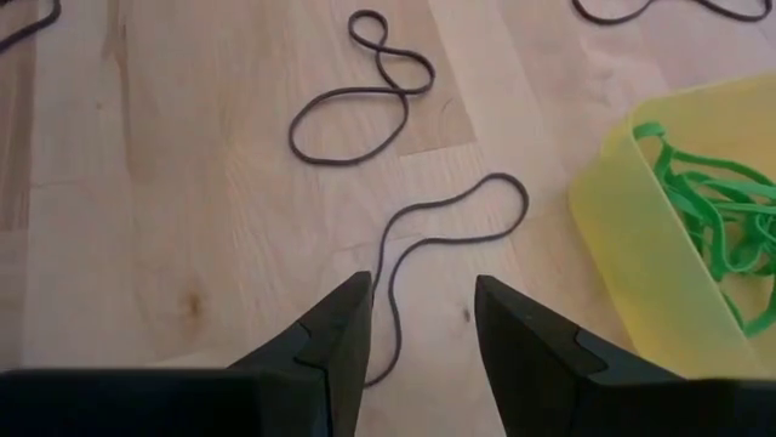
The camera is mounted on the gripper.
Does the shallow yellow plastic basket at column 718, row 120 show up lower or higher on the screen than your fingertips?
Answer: higher
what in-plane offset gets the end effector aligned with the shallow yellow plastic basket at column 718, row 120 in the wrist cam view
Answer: right by 6.4 in, up by 1.3 in
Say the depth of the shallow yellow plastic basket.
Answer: roughly 8.1 in
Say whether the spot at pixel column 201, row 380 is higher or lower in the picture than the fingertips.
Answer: lower
